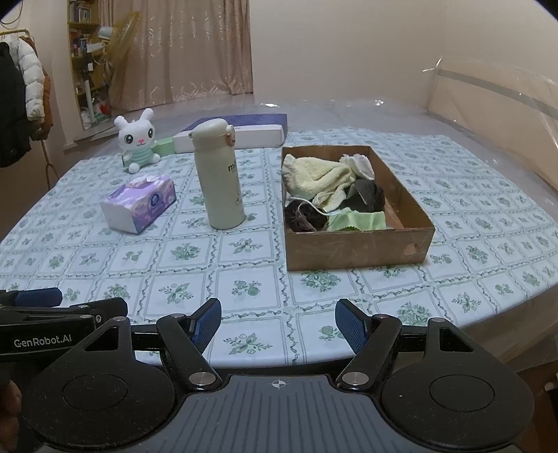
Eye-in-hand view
Out of the small green box at column 164, row 146 and the white plush rabbit at column 136, row 141, which is closer in?
white plush rabbit

Which is nearer to us in this shot, the light green cloth at column 359, row 221 or the cream thermos bottle at column 220, row 174?
light green cloth

How far away does the purple tissue pack at column 140, row 202 sit from the point where this was shot (centimeters)?
43.6

How far is the spot at pixel column 304, row 370 from where the picture was taken (centimeters)?
25.9

How far into the scene is the brown cardboard box at column 356, row 249, counting from the camera (centimeters)?
33.9

depth from camera for the spot at pixel column 324, row 155
Use centimeters.
59.2

What is the distance between the camera and the spot at pixel column 414, row 190 (centimeters)?
54.0

